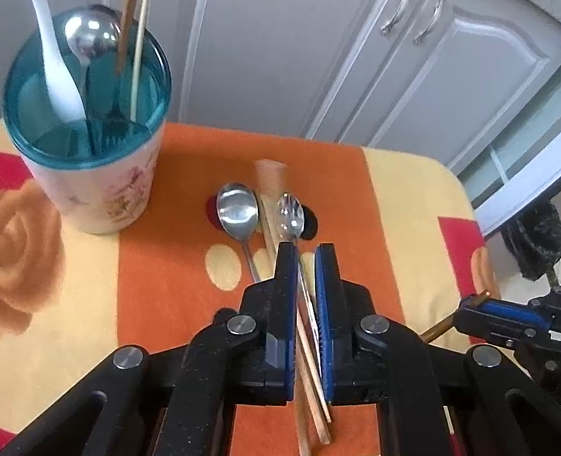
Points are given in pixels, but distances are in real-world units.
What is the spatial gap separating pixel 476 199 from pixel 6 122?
1.148 metres

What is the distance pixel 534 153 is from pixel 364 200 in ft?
2.383

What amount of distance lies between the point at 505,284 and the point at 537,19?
0.688 meters

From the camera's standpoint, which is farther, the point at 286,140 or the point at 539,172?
the point at 539,172

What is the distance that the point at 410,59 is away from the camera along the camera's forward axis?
610 millimetres

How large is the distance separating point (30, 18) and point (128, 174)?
0.517 metres

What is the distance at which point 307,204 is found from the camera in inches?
14.31

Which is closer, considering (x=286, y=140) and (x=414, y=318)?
(x=414, y=318)

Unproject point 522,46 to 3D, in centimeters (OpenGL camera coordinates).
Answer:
(51.1, 36.3, -56.8)

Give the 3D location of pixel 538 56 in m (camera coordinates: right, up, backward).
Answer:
(0.574, 0.358, -0.588)

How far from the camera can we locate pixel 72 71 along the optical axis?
215 millimetres

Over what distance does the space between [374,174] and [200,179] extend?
200mm

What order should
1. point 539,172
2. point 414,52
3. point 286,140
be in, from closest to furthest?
point 286,140
point 414,52
point 539,172

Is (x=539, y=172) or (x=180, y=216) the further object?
(x=539, y=172)

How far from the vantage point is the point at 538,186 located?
74.7 centimetres

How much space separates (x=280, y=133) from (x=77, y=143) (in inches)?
23.34

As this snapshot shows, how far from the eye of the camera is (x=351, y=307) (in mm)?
93

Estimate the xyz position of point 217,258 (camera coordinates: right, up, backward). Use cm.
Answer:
(-5.4, -2.7, -31.1)

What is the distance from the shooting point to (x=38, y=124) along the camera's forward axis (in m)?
0.205

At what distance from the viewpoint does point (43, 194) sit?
11.15 inches

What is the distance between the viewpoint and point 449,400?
0.069 m

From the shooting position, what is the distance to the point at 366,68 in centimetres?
62.9

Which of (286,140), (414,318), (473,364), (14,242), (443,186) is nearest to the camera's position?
(473,364)
